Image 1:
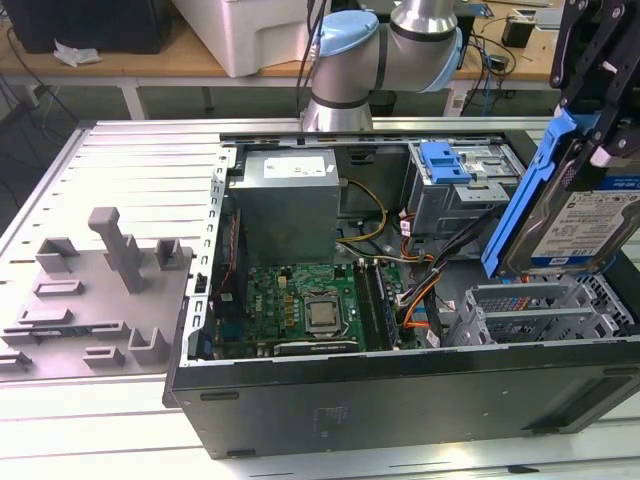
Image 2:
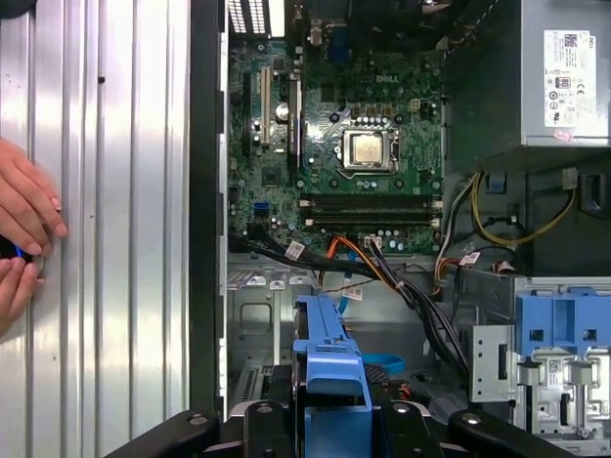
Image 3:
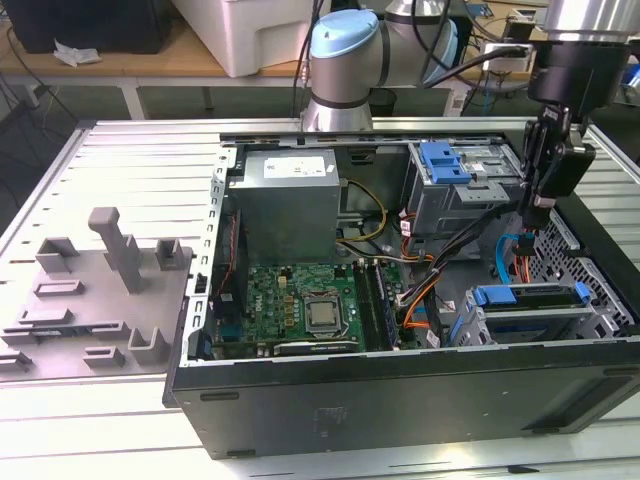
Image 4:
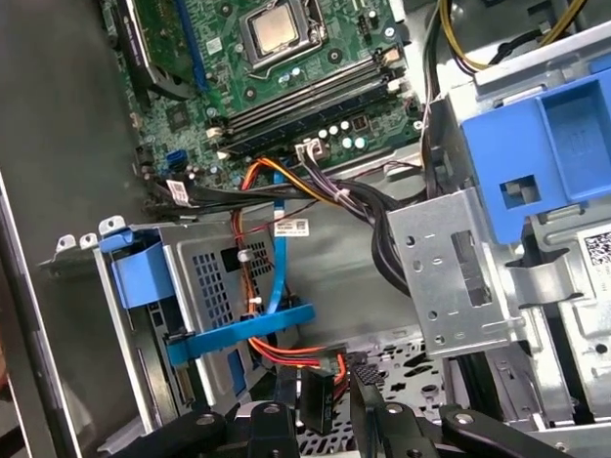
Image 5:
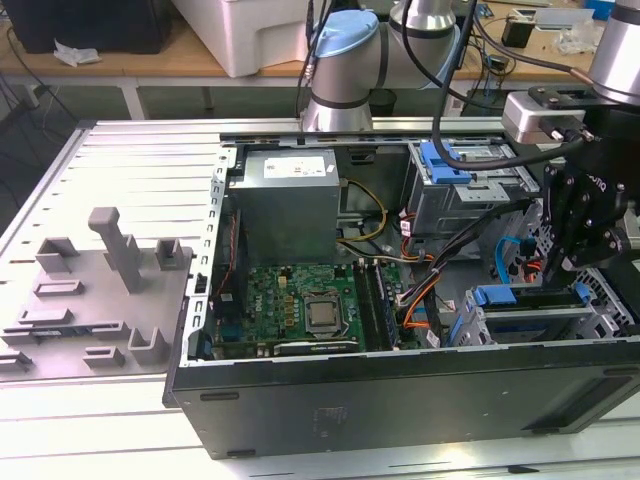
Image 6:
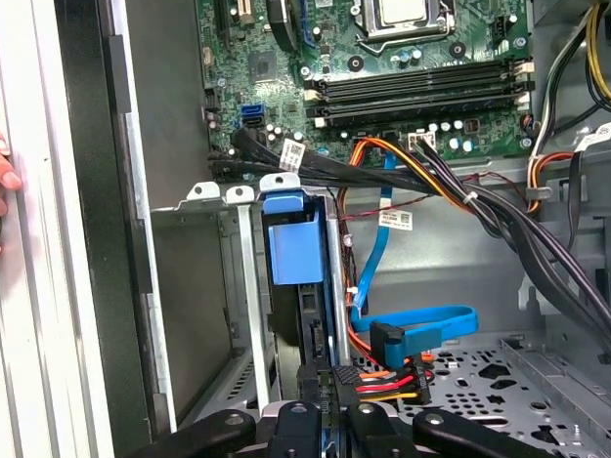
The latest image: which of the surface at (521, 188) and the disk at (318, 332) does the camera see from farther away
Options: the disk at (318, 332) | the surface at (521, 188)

the surface at (521, 188)

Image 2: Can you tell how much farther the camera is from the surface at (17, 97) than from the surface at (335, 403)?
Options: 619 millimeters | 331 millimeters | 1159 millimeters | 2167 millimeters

331 millimeters

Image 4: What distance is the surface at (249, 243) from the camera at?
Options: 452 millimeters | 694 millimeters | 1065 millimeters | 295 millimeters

295 millimeters

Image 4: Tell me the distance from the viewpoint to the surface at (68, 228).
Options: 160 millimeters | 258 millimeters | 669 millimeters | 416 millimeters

258 millimeters

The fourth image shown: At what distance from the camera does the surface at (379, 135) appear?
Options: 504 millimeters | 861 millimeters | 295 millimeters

295 millimeters

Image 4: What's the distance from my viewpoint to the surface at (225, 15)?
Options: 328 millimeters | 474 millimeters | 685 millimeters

328 millimeters

